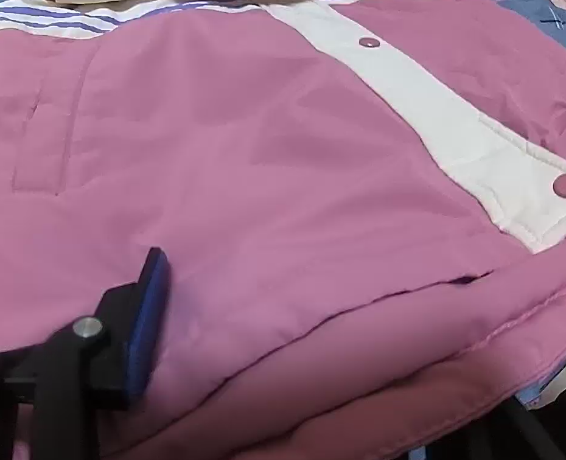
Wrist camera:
Does point (55, 14) lie farther from the camera than point (379, 255)?
A) No B) Yes

B

Is it more than 30 centimetres from the camera to point (208, 40)?
A) Yes B) No

B

Of point (287, 150) and point (5, 271), which sits deeper in the scene?
A) point (287, 150) B) point (5, 271)

A

From where this photo was taken, how far away is point (464, 344)?
A) 7.9 centimetres B) 4.9 centimetres

A

What's the distance from my viewpoint to point (157, 325)?
A) 5.7 centimetres B) 14.3 centimetres C) 22.7 centimetres D) 9.1 centimetres

D

Straight-line distance, point (379, 255) to point (208, 40)?
A) 34.9 centimetres B) 16.8 centimetres

B

